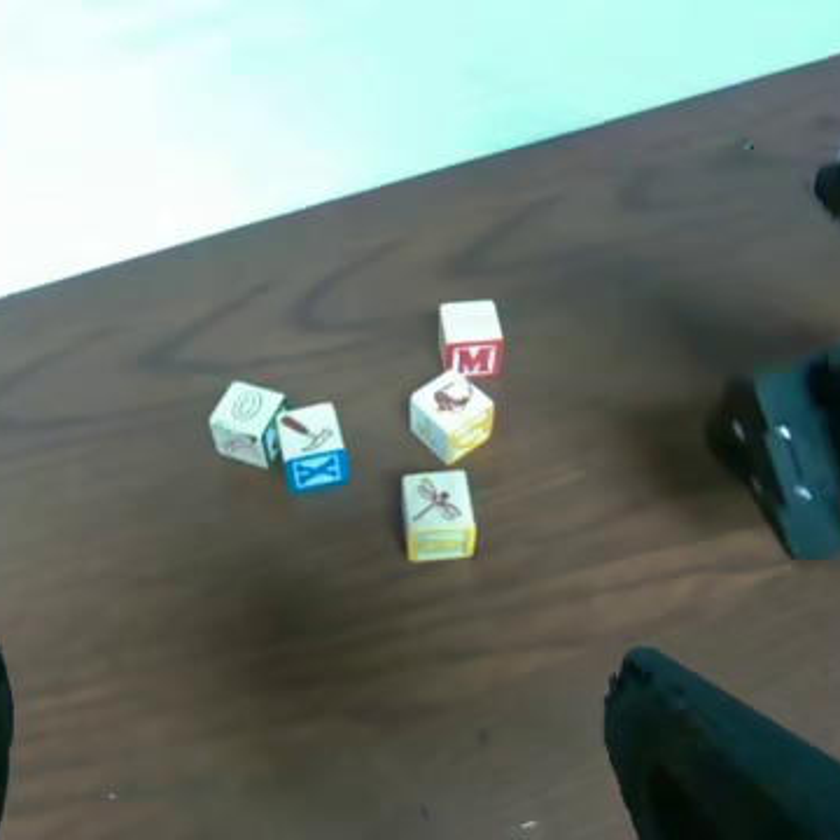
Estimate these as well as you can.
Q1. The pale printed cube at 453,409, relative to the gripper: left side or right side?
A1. right

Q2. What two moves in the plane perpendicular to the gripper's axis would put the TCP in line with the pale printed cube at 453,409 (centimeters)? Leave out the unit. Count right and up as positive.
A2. (7.2, -8.7)

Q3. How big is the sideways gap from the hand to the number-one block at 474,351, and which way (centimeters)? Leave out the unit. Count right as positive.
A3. 8.9

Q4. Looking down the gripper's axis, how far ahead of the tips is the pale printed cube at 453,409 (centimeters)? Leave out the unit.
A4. 26.9

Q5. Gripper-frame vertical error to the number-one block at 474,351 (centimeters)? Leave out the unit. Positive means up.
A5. -7.2

